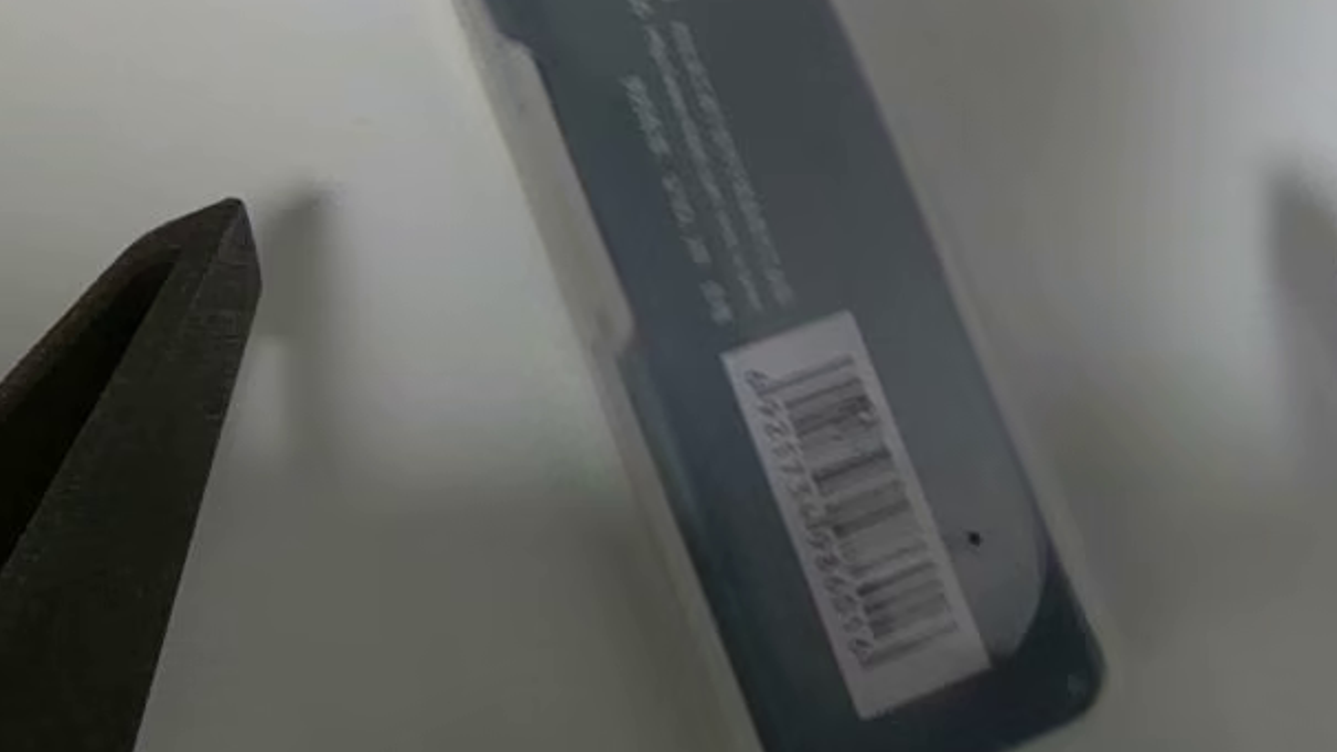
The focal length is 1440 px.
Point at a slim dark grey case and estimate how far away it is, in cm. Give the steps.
Position in the image: (726, 190)
Endpoints: (545, 249), (886, 116)
Apparent span = sqrt((886 - 545)**2 + (249 - 116)**2) = 366 px
True span ~ 3.7 cm
Distance from the camera = focal length * true span / apparent span = 1440 * 3.7 / 366 = 14.6 cm
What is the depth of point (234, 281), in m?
0.117
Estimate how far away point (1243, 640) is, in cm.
15.9
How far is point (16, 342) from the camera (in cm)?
14.4
